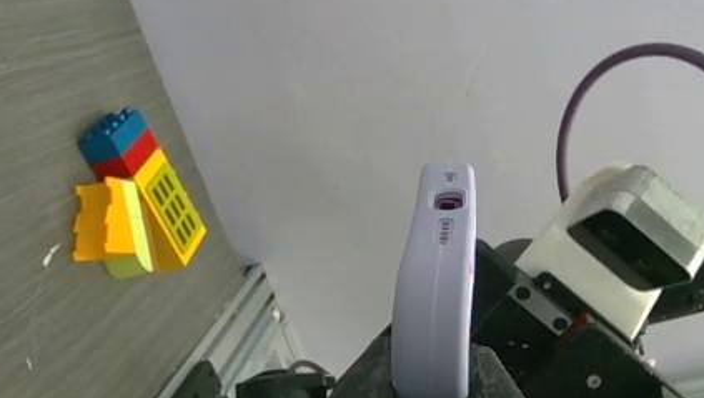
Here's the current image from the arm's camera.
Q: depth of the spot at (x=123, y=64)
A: 0.755 m
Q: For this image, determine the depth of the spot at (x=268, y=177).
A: 0.864 m
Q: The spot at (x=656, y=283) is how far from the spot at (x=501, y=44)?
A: 0.545 m
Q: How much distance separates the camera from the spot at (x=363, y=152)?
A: 0.835 m
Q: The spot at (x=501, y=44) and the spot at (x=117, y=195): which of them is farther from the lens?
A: the spot at (x=501, y=44)
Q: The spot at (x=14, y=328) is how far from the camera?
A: 0.518 m
